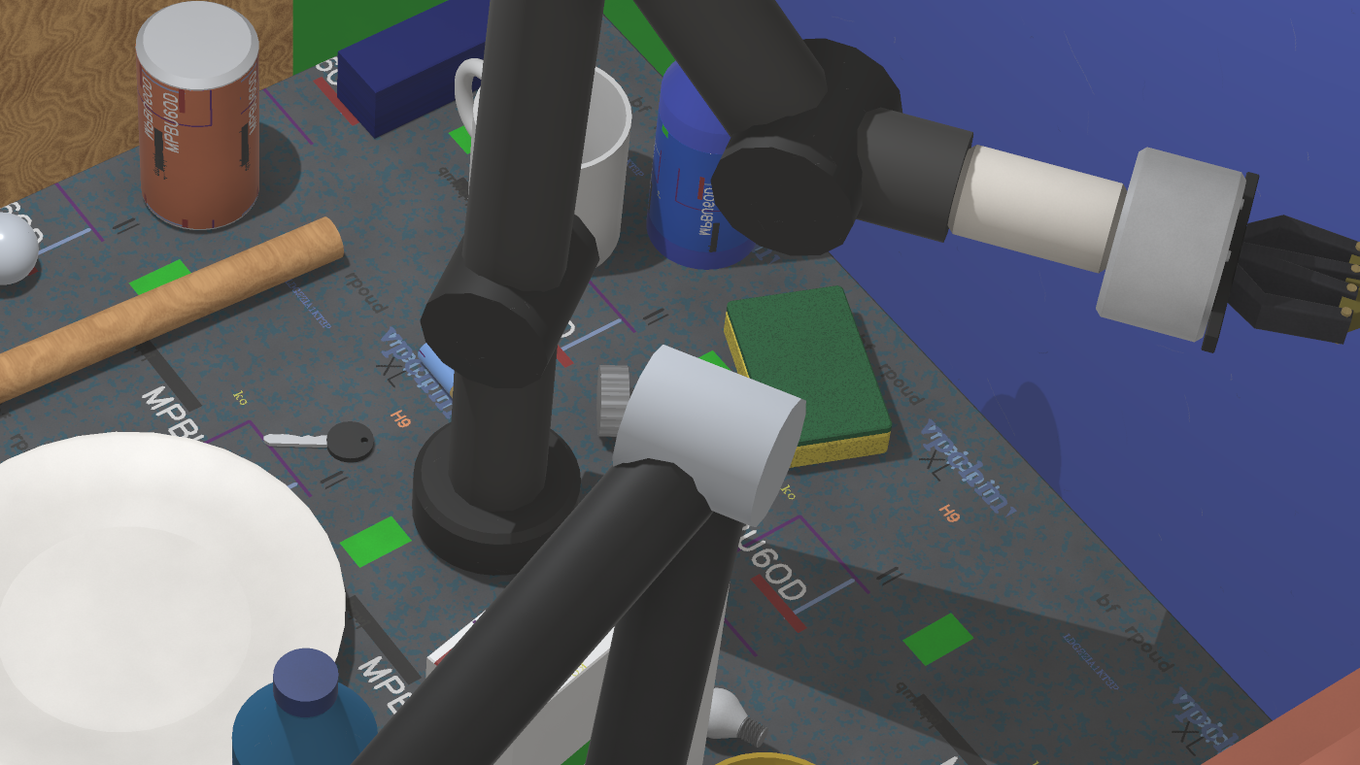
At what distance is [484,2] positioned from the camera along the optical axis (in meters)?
2.290

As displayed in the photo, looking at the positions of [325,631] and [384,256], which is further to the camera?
[384,256]

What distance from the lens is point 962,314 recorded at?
2.514 metres

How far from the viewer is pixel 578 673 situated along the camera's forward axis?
178.6 cm

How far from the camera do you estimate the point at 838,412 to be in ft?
7.017

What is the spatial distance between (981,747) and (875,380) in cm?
22.7

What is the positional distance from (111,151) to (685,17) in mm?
1087

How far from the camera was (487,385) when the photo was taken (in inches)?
78.28

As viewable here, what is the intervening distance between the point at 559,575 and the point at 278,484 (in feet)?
1.709

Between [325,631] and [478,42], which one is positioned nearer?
[325,631]

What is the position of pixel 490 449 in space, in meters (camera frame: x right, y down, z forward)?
(-0.097, 0.034, 2.026)

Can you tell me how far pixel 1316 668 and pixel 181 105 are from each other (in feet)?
2.455

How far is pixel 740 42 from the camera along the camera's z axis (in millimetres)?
1736

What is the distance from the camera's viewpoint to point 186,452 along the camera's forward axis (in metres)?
2.092

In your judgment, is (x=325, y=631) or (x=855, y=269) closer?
(x=325, y=631)

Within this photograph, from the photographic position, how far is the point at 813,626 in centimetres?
207.8

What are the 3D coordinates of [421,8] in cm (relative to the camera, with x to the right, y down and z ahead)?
(-21.9, -31.7, 336.6)

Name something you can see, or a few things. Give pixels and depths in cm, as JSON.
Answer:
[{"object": "block", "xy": [411, 65], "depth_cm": 225.4}, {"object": "key", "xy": [335, 441], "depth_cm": 212.6}]
